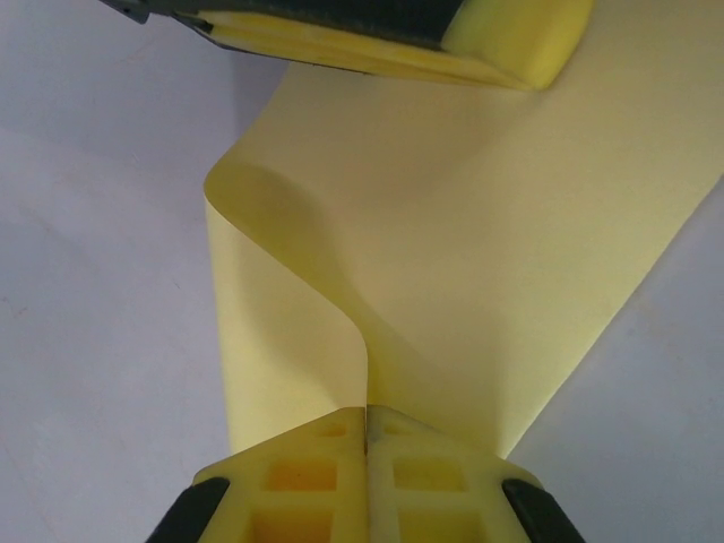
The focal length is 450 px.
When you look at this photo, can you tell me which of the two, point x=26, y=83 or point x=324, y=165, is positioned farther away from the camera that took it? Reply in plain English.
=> Point x=26, y=83 sits farther back.
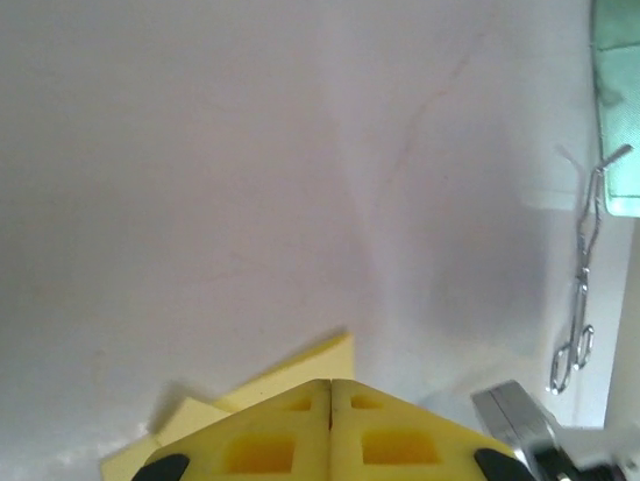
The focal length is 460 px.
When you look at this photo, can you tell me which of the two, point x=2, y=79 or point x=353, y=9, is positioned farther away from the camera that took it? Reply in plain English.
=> Point x=353, y=9 sits farther back.
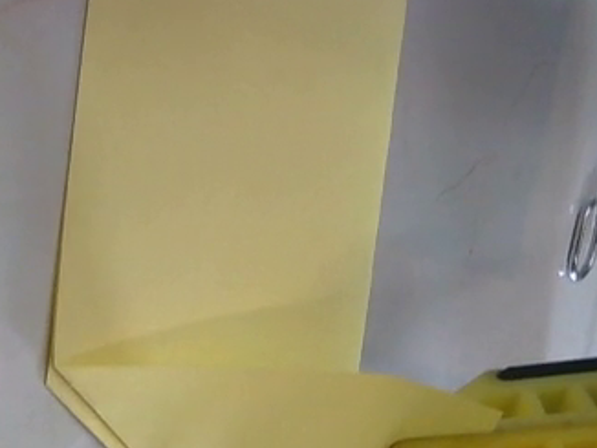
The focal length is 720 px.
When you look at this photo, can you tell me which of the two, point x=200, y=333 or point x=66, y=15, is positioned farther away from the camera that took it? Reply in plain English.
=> Point x=200, y=333 sits farther back.
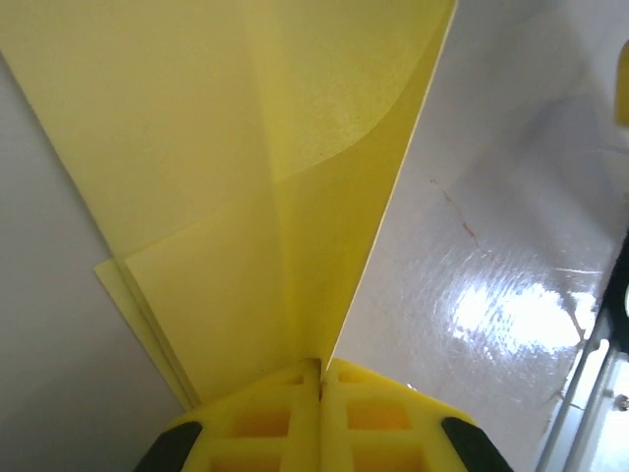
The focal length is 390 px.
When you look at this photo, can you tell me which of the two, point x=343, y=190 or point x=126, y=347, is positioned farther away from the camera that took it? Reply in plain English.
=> Point x=343, y=190 sits farther back.
